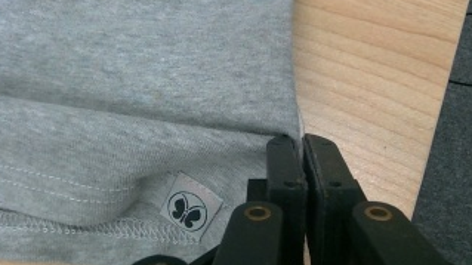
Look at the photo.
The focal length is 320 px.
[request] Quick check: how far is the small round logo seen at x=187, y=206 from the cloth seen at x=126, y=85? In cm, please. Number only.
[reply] 5.5
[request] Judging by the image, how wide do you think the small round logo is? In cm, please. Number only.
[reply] 1.3
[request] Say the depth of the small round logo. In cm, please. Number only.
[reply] 11.2
